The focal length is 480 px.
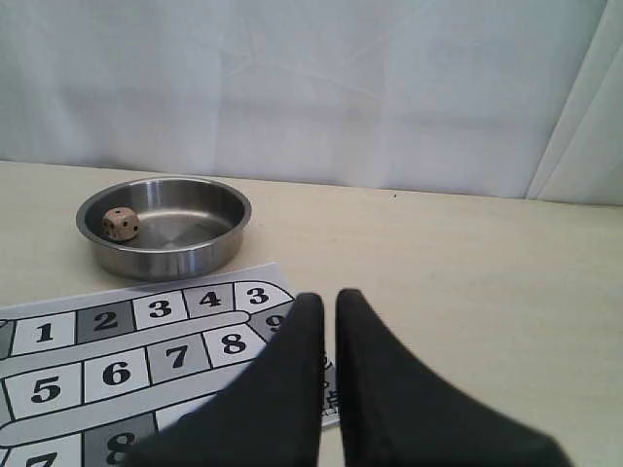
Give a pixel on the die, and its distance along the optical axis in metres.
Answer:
(122,224), 0.527 metres

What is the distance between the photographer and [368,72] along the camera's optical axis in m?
0.659

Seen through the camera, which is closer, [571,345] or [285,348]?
[285,348]

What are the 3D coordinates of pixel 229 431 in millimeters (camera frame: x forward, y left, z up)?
(59, 10, -27)

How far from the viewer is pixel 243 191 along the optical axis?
689mm

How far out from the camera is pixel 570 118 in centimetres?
67.1

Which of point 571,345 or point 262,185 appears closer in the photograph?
point 571,345

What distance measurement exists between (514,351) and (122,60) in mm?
595

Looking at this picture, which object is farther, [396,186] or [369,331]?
[396,186]

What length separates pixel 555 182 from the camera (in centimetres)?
71.8

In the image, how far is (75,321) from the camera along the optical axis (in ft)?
1.382

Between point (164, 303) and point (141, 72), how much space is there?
0.366 meters

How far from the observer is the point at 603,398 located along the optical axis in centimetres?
38.6

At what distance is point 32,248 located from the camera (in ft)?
1.696

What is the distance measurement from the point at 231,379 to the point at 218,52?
0.449 m

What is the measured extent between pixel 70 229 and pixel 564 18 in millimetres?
659

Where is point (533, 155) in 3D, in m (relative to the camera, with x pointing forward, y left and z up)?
(0.706, -0.326, 0.087)

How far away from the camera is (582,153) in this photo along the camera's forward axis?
69.4 cm
